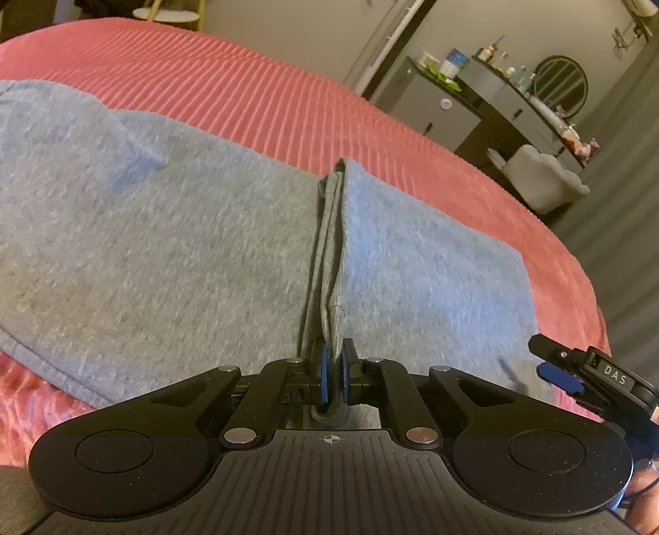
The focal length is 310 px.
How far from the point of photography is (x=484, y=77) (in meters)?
1.149

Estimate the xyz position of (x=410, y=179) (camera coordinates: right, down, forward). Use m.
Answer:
(0.101, -0.122, 0.381)

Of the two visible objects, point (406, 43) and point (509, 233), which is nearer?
point (509, 233)

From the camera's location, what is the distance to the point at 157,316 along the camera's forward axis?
0.467 ft

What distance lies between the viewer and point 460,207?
16.34 inches

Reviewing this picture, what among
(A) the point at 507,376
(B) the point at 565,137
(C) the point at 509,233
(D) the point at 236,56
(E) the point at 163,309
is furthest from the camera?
(B) the point at 565,137

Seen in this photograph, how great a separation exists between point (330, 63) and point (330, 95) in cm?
142.8

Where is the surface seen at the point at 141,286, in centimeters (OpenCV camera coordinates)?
(-10.4, 0.8, 14.5)

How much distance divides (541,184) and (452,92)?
0.629 meters

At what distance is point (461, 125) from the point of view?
1283 millimetres

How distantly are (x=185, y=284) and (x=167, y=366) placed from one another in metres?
0.047

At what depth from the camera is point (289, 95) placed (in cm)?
37.6

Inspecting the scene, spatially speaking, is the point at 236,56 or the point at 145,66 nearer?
the point at 145,66

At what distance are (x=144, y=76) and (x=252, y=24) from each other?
5.218 feet

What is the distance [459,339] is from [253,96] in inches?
14.03

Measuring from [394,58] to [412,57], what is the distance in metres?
0.191

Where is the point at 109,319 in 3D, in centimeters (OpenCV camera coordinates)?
(-11.7, 2.4, 12.8)

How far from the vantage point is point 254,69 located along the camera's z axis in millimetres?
374

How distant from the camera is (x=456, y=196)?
1.417ft

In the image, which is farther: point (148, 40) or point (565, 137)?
point (565, 137)

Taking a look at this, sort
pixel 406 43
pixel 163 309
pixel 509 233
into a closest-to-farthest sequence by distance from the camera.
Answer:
1. pixel 163 309
2. pixel 509 233
3. pixel 406 43

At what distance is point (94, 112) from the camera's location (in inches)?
5.92

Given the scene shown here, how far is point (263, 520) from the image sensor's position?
0.038 meters
